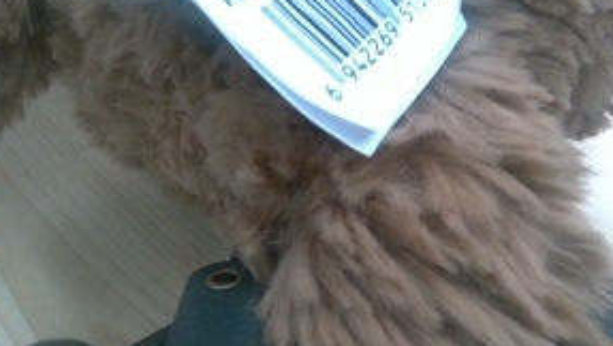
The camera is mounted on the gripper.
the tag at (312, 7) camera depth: 7 cm
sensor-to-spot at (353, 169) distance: 7 cm
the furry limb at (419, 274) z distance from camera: 6 cm
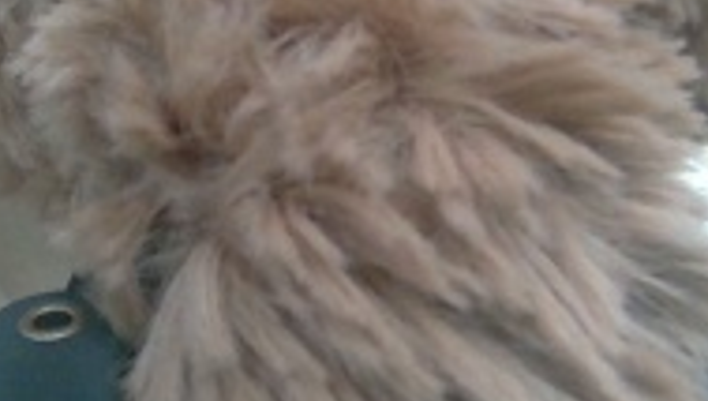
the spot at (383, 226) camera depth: 7 cm
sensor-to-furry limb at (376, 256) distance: 7 cm
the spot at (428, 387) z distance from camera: 6 cm
